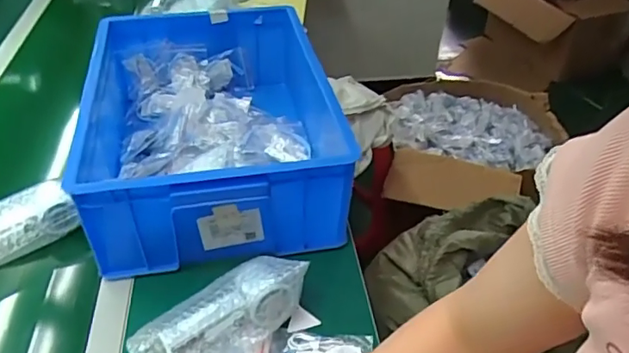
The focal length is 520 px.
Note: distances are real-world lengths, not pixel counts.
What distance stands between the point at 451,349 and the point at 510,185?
1045mm

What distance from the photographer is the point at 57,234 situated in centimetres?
72.3

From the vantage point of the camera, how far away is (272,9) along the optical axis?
917mm

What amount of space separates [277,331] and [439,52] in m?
2.064

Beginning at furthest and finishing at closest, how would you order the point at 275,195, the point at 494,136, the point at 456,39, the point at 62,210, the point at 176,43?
the point at 456,39 > the point at 494,136 > the point at 176,43 > the point at 62,210 > the point at 275,195

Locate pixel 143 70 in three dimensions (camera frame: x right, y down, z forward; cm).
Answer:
(-31.6, -19.6, 94.9)

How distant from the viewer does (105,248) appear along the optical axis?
642 mm

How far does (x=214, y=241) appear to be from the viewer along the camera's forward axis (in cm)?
68.1

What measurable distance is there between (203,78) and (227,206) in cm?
42.1

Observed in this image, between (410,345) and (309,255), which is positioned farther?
(309,255)

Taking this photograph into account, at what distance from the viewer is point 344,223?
27.64 inches

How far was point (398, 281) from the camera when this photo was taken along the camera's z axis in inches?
42.53

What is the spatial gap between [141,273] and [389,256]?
619 millimetres

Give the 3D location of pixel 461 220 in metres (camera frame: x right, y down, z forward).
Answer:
(0.313, 0.094, 1.135)

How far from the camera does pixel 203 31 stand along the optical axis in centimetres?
90.9

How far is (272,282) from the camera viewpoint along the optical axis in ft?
1.957

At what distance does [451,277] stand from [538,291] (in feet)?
2.188

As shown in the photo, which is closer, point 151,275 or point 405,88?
point 151,275

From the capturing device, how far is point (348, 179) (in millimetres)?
645

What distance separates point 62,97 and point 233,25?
0.746 m

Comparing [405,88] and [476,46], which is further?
[476,46]

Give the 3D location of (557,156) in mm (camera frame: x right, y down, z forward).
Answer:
(141, -12, 309)

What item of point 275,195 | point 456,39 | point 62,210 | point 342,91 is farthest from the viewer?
point 456,39
